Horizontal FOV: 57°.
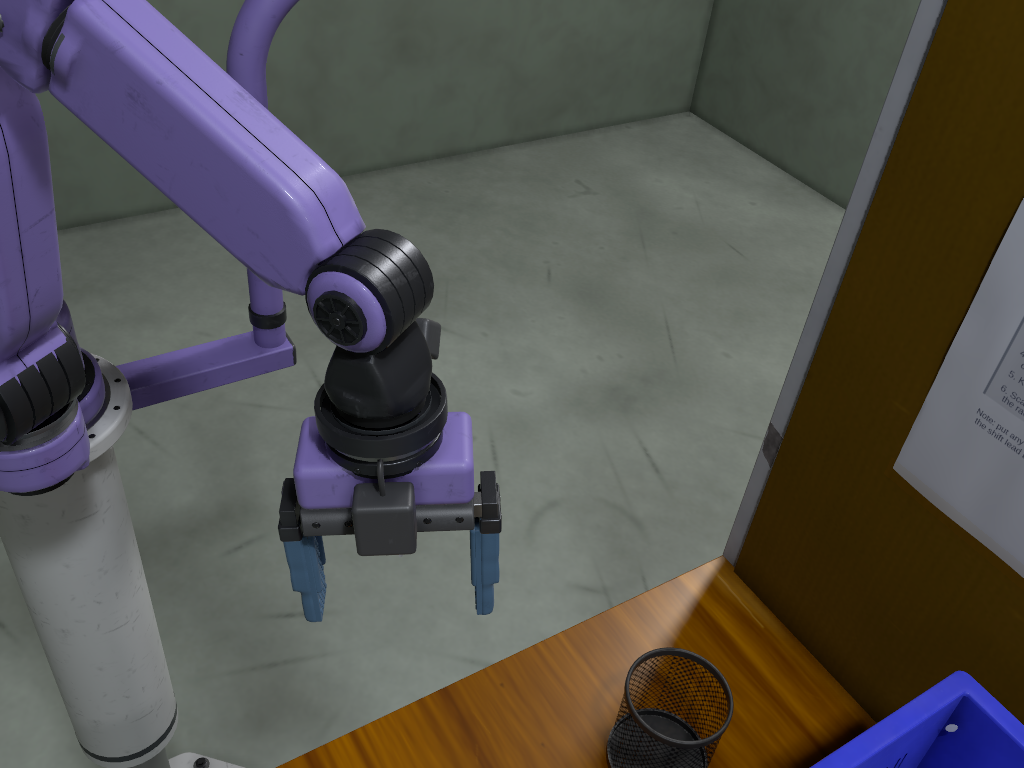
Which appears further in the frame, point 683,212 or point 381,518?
point 683,212

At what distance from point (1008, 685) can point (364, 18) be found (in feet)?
9.009

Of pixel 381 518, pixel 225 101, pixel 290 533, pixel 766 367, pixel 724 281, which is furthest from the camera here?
pixel 724 281

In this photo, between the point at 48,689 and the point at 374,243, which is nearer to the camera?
the point at 374,243

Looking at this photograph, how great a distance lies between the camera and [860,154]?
3259 millimetres

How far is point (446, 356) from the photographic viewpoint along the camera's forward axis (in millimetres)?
2525

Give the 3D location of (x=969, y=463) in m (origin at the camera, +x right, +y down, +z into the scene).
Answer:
(0.320, 0.056, 0.662)

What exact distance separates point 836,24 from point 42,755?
308.6cm

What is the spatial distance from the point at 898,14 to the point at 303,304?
6.780 feet

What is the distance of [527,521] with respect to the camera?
2.099 m

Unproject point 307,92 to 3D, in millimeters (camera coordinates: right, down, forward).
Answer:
(-644, -918, 2978)

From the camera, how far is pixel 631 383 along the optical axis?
8.229ft

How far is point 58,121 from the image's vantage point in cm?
263.6

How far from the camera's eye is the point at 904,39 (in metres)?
2.996

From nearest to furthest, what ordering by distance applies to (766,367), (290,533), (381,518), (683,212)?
(381,518) → (290,533) → (766,367) → (683,212)

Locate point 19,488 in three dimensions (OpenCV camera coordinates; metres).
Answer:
(-0.353, 0.075, 0.679)

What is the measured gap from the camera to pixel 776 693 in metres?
0.833

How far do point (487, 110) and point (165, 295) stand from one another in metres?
1.372

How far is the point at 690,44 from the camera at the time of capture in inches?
146.07

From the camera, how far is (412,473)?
1.641 ft

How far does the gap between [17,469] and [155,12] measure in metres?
0.372

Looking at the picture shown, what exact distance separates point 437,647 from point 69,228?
1.831 meters

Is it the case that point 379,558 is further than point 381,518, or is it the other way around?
point 379,558
